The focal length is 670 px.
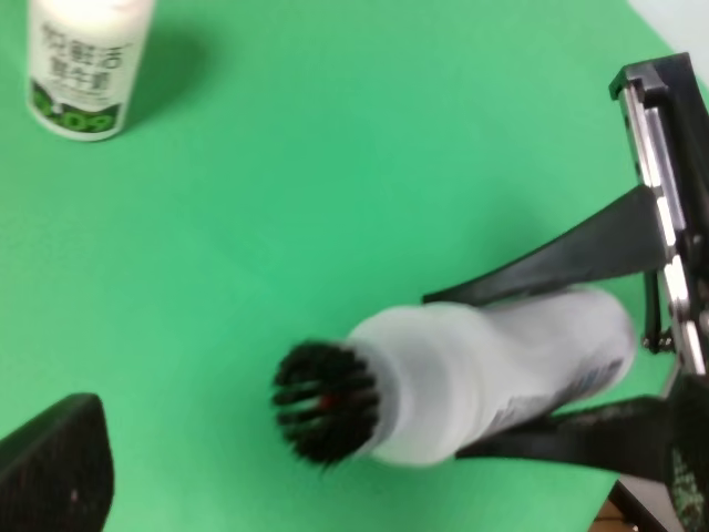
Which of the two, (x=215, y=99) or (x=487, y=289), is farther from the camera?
(x=215, y=99)

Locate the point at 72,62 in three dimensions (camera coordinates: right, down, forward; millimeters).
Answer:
(-133, -95, 324)

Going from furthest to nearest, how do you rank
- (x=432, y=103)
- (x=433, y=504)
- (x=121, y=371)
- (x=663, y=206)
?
1. (x=432, y=103)
2. (x=433, y=504)
3. (x=121, y=371)
4. (x=663, y=206)

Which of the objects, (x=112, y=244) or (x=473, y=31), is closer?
(x=112, y=244)

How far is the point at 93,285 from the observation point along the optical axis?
0.363 m

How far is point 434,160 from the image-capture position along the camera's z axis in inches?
19.46

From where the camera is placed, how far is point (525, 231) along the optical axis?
511 mm

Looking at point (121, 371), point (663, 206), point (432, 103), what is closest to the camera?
point (663, 206)

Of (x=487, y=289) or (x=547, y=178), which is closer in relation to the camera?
(x=487, y=289)

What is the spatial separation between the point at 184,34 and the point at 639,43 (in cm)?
45.6

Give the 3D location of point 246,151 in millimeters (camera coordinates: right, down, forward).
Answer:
(-67, -70, 426)

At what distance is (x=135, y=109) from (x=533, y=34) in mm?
361

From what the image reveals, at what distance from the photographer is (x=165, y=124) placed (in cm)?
41.0

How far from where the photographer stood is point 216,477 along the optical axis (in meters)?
0.358

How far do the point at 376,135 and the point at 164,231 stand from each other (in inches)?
6.64

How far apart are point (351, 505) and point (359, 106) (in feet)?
0.873

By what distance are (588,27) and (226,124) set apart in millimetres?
390

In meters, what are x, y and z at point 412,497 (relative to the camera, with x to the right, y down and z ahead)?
(0.035, 0.139, 0.403)

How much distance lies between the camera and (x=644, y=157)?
0.701 ft

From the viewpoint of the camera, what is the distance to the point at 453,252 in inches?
18.63

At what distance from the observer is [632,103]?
0.700ft

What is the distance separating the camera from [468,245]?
0.481m

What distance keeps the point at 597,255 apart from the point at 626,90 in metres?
0.053
